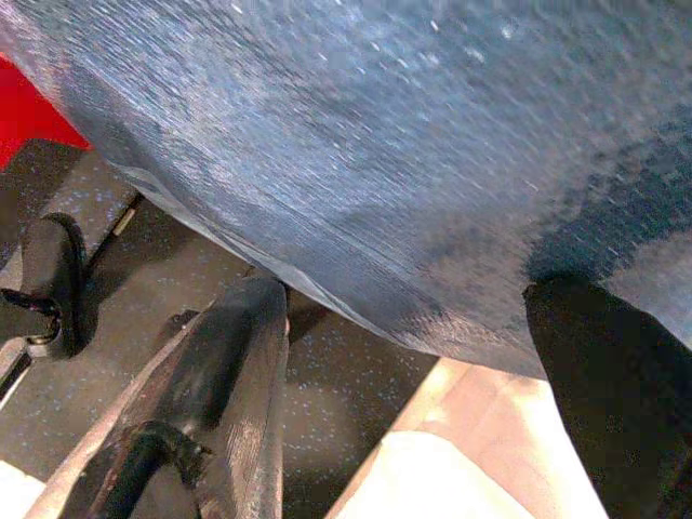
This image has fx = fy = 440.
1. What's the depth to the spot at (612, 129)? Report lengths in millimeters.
60 millimeters
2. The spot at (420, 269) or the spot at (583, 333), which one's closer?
The spot at (583, 333)
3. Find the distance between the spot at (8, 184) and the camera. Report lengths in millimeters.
586 millimeters
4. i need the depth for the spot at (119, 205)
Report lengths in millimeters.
597 millimeters
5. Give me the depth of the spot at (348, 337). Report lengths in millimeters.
627 millimeters
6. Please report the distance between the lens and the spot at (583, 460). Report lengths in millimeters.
78 millimeters
